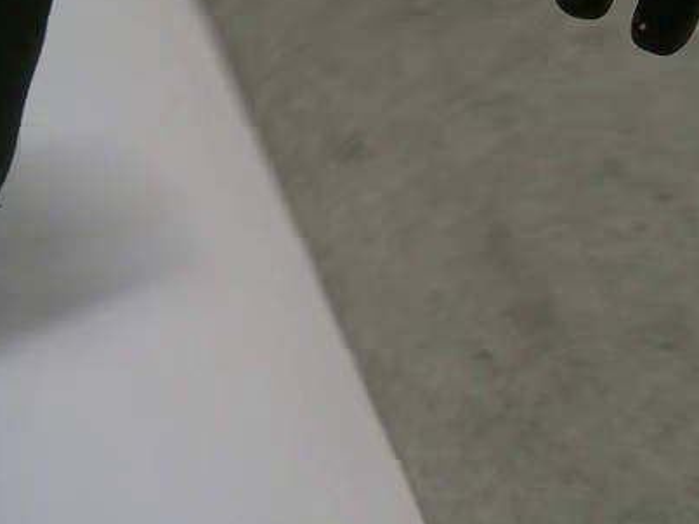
1. How far off is pixel (590, 342) from whoever took this picture? Tell me briefly.
Somewhere near 548 millimeters.
2. What is the depth value of pixel (505, 323)? Tell me briefly.
The camera is 564 millimeters from pixel (505, 323).
3. Need depth of pixel (448, 203) from the camera. Tell me briefly.
About 555 millimeters from the camera.
4. Which is at a greater distance from the camera, pixel (104, 132) or pixel (696, 278)? Tell me briefly.
Pixel (696, 278) lies farther out.
5. Guess how far pixel (568, 231) is from the lens. Tell me briefly.
Depth: 534 millimeters.
6. Could you estimate how far pixel (332, 42) is from the camera? Tell me briefly.
Roughly 553 millimeters.
